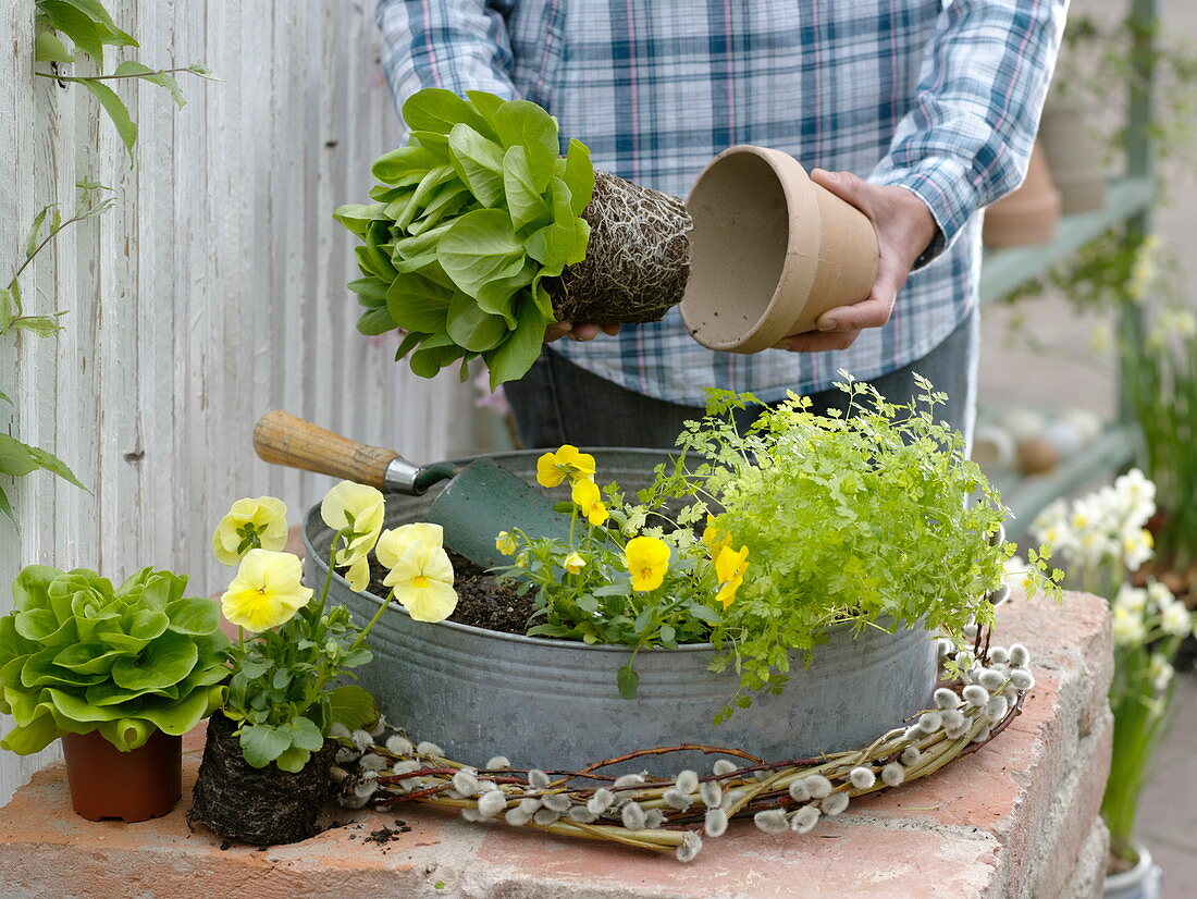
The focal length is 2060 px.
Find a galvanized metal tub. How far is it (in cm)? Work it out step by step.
Pixel: (582, 679)
Edge pixels: (309, 574), (922, 707)
Span in pixels = √((922 - 309)² + (707 - 574)²) = 627 px
Actual span ≈ 39.3 cm
Distance = focal length × actual span / span in pixels = 2060 × 39.3 / 627 = 129.1 cm
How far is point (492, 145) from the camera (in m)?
1.354
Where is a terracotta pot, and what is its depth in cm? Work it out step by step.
Pixel: (769, 250)
Edge pixels: (733, 351), (799, 164)
Span in pixels = √((799 - 733)² + (351 - 164)²) = 198 px
Actual span ≈ 15.0 cm
Distance = focal length × actual span / span in pixels = 2060 × 15.0 / 198 = 156.1 cm
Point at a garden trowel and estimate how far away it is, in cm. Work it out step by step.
Pixel: (391, 471)
Edge pixels: (254, 429), (567, 534)
Span in pixels = √((567 - 254)² + (534 - 429)²) = 330 px
Actual span ≈ 23.6 cm
Distance = focal length × actual span / span in pixels = 2060 × 23.6 / 330 = 147.3 cm
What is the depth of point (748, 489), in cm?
129.3
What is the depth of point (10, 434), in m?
1.404
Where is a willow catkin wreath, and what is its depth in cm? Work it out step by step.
Pixel: (691, 791)
Edge pixels: (346, 805), (1016, 715)
Span in pixels = √((1016 - 346)² + (805 - 715)²) = 676 px
Actual span ≈ 42.7 cm
Distance = focal length × actual span / span in pixels = 2060 × 42.7 / 676 = 130.1 cm
